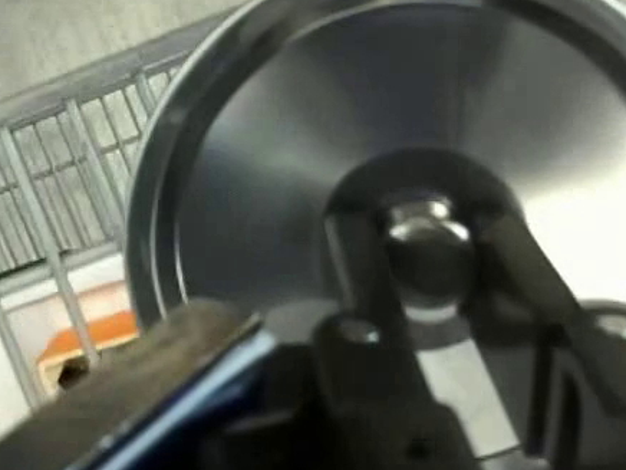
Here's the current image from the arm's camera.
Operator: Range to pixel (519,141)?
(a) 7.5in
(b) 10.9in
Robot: (a)
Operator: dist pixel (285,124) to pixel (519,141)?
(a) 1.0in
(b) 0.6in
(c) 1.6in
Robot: (c)
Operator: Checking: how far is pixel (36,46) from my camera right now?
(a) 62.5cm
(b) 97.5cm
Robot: (b)
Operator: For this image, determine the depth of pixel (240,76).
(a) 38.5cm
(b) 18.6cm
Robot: (b)
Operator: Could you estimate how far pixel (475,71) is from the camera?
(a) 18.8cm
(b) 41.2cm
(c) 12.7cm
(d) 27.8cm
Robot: (a)
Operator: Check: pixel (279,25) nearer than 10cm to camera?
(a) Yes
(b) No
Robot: (b)
